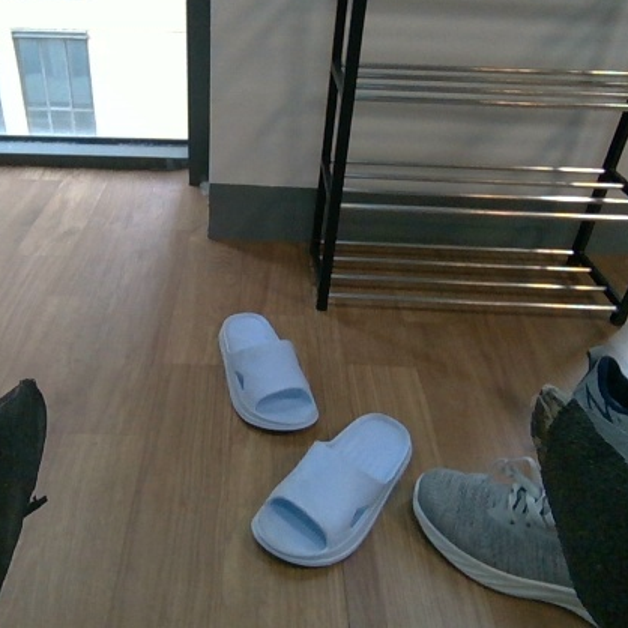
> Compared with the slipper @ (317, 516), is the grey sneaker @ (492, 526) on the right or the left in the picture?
Right.
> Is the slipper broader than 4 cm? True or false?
True.
